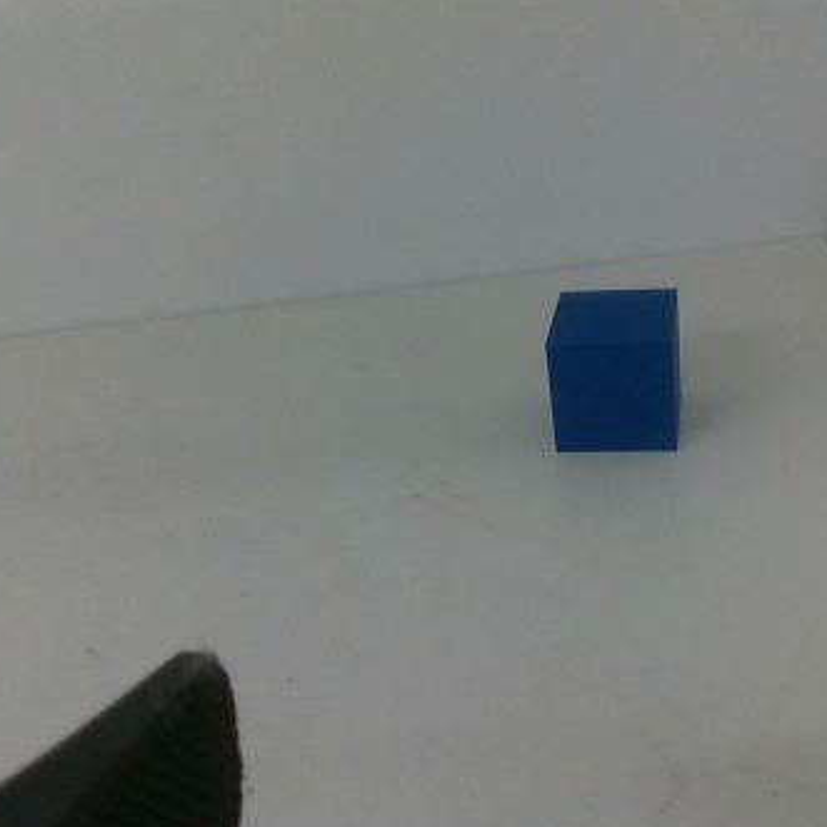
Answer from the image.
### Looking at the picture, what's the actual width of the square-edged blue cube at (615, 326)?
[a] 4.1 inches
[b] 1.9 inches
b

### What's the camera depth reading for the square-edged blue cube at (615, 326)?
[a] 9.9 inches
[b] 5.7 inches
[c] 29.8 inches
[d] 17.2 inches
d

